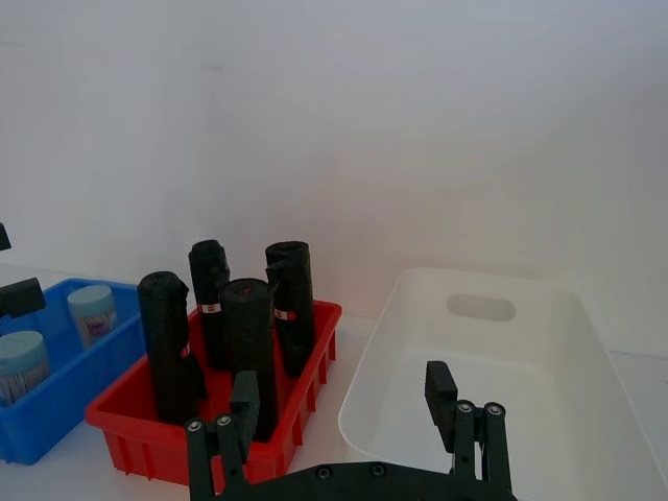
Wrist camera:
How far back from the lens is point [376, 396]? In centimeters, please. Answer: 39.9 centimeters
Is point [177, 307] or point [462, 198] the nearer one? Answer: Point [177, 307]
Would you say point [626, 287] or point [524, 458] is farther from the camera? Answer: Point [626, 287]
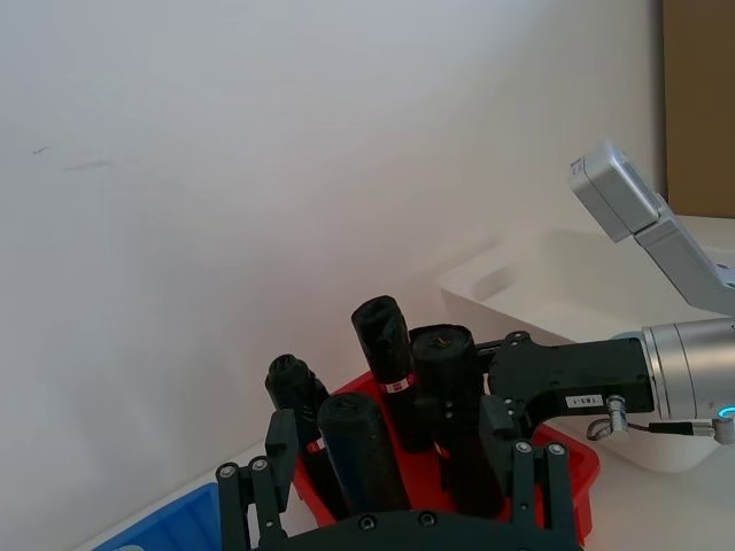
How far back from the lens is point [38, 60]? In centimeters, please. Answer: 38.3 centimeters
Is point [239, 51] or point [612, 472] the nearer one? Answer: Point [612, 472]
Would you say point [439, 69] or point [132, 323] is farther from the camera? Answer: Point [439, 69]
